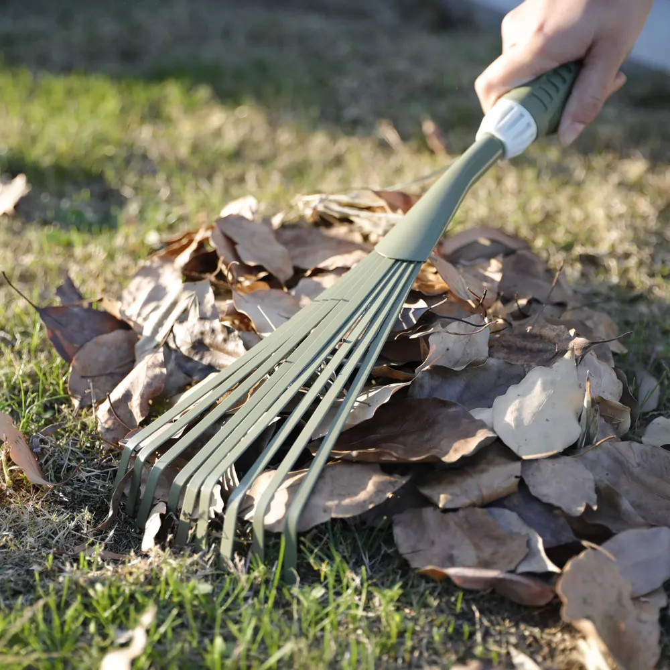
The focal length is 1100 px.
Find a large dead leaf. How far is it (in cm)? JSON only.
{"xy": [415, 434], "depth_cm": 52.3}
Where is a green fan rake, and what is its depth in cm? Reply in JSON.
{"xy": [315, 356], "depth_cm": 54.1}
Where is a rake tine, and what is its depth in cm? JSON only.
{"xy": [336, 429], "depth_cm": 50.6}
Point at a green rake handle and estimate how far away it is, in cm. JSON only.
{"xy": [480, 157], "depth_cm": 62.1}
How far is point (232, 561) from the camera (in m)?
0.492
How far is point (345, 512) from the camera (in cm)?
49.4
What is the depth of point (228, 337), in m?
0.584
